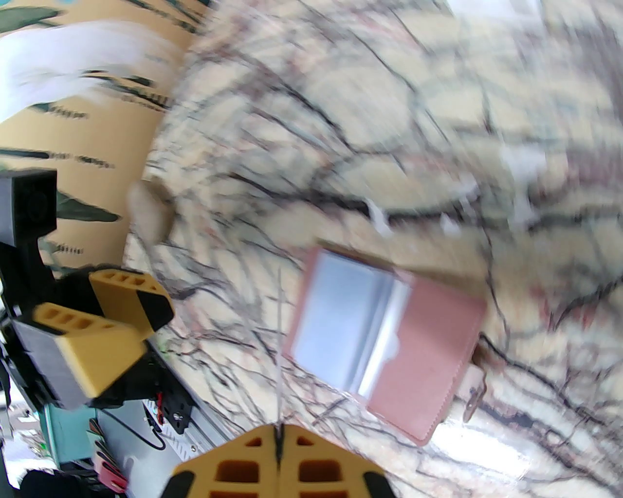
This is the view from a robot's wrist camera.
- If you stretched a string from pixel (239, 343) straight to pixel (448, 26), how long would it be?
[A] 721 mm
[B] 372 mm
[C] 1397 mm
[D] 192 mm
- [B] 372 mm
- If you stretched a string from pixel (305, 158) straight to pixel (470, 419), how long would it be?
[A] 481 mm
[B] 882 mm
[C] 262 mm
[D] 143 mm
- [C] 262 mm
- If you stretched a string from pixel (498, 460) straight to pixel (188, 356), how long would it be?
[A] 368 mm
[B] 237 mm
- [A] 368 mm
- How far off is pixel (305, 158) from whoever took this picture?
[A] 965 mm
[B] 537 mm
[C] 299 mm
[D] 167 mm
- [C] 299 mm
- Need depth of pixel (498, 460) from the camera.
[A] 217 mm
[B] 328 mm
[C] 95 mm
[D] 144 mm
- [D] 144 mm
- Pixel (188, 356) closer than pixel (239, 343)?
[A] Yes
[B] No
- [B] No
